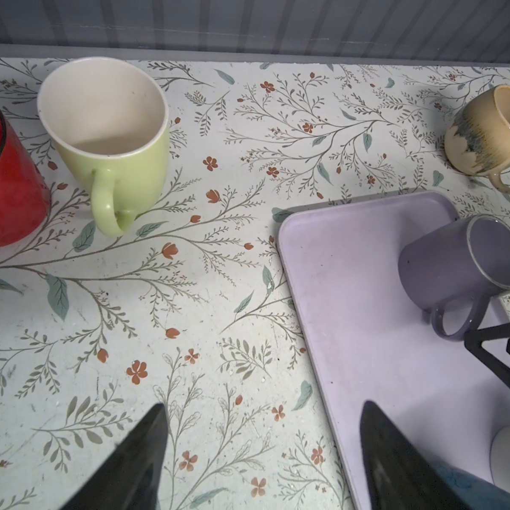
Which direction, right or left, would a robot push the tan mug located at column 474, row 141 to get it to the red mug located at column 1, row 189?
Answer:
left
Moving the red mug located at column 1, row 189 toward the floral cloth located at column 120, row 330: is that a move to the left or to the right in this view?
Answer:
right
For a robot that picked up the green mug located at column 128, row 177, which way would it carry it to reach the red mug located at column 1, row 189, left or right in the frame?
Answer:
left
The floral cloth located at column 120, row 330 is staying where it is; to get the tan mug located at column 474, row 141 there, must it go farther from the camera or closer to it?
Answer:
closer
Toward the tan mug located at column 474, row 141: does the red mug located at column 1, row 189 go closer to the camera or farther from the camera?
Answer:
farther
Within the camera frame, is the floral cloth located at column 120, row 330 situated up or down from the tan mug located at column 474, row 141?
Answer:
down
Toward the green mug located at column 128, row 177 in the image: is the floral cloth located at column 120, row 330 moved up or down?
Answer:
up
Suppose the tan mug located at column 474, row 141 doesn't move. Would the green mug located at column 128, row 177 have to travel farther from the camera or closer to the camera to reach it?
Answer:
farther
